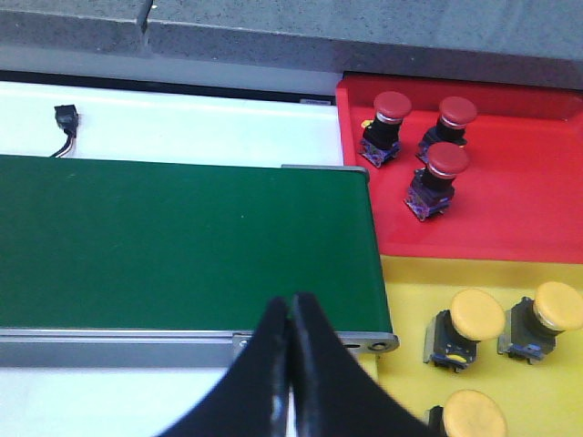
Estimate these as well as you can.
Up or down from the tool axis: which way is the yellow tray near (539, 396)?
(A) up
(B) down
B
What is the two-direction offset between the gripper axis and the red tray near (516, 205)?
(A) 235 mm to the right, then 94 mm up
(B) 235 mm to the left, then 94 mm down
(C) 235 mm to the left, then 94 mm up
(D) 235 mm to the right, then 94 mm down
D
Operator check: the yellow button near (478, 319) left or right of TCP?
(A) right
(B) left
A
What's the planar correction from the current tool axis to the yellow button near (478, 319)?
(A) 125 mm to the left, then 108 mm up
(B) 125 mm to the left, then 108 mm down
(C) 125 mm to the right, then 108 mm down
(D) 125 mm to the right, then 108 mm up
C
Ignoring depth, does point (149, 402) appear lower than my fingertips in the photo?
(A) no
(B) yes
B
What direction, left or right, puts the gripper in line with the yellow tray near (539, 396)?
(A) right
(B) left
A
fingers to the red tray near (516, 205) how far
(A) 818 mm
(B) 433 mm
B
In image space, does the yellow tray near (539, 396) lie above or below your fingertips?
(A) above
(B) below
B
